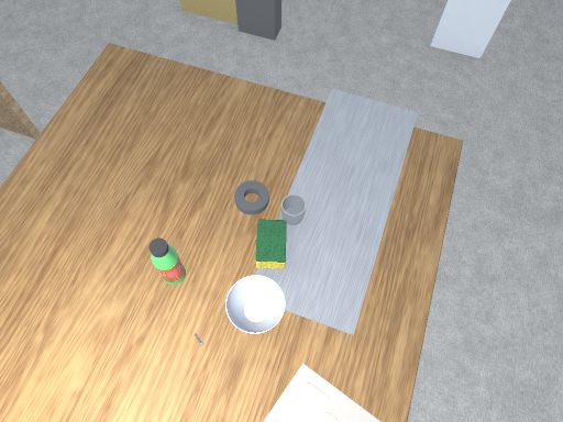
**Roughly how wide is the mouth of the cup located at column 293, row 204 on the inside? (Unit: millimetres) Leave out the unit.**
43

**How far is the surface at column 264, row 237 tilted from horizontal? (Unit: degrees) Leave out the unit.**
0

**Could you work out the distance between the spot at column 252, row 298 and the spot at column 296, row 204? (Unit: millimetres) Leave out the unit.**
209

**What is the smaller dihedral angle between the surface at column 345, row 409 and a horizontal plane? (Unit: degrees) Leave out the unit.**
0

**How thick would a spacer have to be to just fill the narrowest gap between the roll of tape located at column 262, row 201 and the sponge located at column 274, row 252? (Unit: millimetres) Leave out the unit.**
32

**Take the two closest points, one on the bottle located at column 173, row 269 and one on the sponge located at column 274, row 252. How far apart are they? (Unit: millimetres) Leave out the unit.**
134

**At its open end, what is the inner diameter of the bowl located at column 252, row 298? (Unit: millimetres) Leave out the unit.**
101

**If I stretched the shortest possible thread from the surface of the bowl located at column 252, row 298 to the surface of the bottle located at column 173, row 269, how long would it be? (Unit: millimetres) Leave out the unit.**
99

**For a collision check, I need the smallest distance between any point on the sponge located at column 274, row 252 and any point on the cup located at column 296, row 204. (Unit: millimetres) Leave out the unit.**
8

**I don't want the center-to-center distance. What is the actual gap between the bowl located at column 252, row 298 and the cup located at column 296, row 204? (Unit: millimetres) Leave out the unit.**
130

